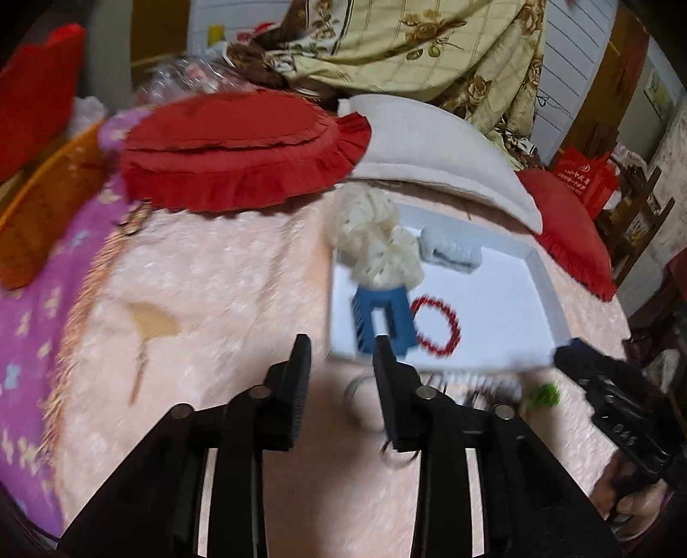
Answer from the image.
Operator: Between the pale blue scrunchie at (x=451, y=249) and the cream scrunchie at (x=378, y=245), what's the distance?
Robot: 11.1 cm
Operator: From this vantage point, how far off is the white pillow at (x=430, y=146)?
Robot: 36.0 cm
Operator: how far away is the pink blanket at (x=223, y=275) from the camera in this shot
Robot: 24.9 cm
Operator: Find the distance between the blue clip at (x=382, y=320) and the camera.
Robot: 25.5 cm
